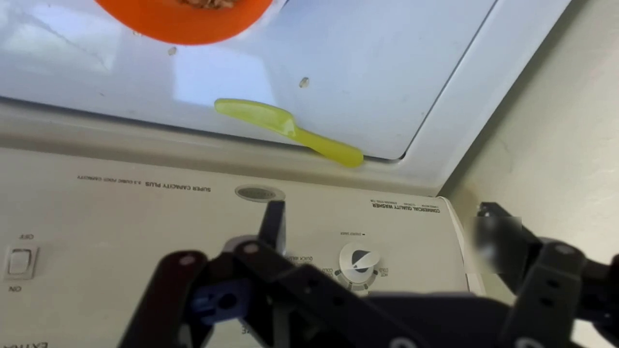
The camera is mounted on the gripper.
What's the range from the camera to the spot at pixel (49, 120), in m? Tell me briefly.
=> From the lens, the spot at pixel (49, 120) is about 0.281 meters away.
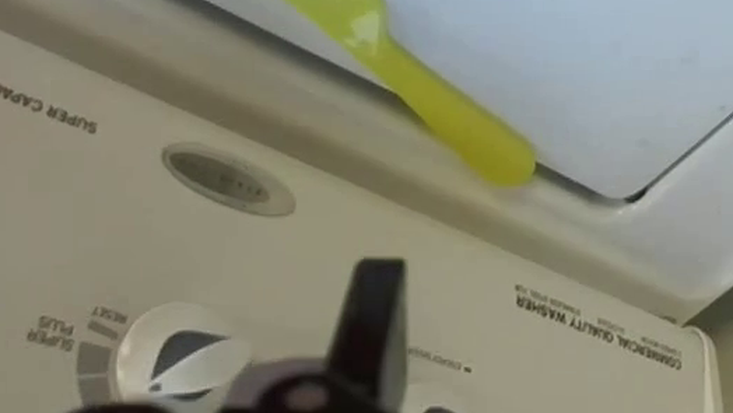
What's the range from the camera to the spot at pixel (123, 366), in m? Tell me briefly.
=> From the lens, the spot at pixel (123, 366) is about 0.316 meters away.
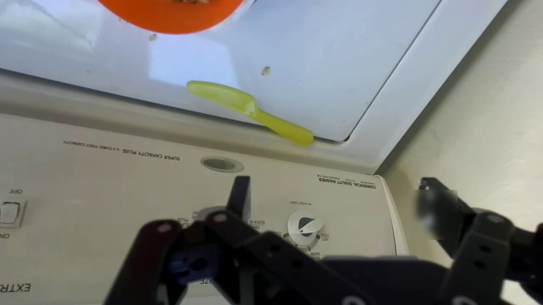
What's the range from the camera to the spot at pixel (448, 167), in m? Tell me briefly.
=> From the lens, the spot at pixel (448, 167) is about 0.469 meters away.
